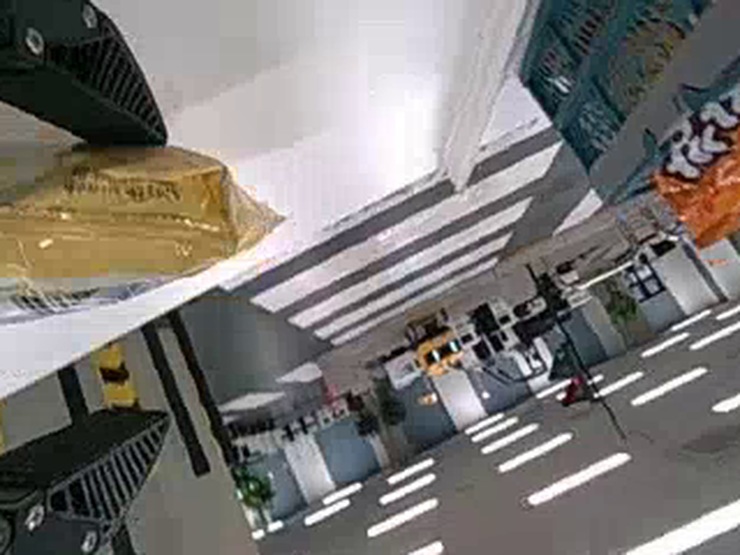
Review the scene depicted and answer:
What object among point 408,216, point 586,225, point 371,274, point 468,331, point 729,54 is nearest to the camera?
point 729,54

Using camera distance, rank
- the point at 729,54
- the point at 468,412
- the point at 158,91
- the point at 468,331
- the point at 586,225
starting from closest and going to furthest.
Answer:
the point at 729,54 < the point at 158,91 < the point at 586,225 < the point at 468,331 < the point at 468,412

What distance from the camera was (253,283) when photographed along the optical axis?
294.0cm

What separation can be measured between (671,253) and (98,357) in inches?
539.24

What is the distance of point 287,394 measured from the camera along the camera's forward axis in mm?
8695

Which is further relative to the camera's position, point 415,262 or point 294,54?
point 415,262

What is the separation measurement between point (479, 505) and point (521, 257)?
10.574ft

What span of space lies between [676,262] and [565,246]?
7981 millimetres

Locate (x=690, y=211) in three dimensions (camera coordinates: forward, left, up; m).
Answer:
(0.439, -0.273, 0.056)

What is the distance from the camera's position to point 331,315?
15.396 feet

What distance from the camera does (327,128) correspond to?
1.426 ft

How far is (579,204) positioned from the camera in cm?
535.4

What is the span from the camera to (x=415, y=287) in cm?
533.7

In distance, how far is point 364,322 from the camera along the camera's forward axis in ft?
18.996

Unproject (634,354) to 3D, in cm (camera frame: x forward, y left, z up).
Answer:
(1164.8, -600.6, -176.4)

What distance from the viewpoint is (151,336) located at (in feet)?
7.441

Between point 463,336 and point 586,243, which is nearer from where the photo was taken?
point 586,243

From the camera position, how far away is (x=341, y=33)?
336mm

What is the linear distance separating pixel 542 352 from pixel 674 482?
7.091 meters

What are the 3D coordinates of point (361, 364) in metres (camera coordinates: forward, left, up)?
(7.961, 0.138, -1.371)

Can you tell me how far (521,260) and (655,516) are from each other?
3.185 m

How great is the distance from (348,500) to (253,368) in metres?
7.480
